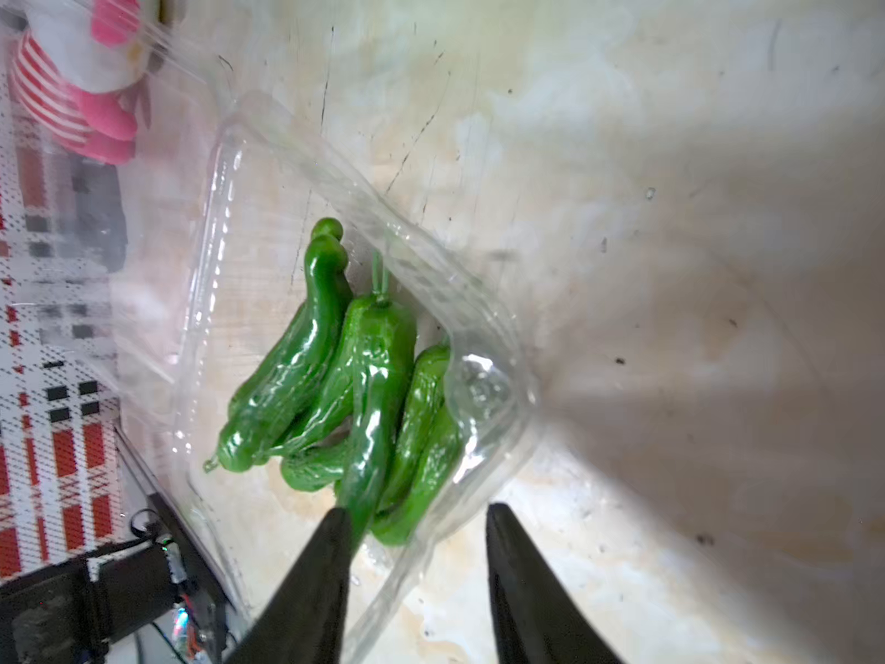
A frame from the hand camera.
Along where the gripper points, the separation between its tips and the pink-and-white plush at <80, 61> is 9.9 in.
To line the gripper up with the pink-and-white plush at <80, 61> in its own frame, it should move 9.5 in to the left and 5.0 in up.
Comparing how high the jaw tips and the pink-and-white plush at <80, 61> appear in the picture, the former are lower.
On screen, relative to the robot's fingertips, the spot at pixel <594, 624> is lower.
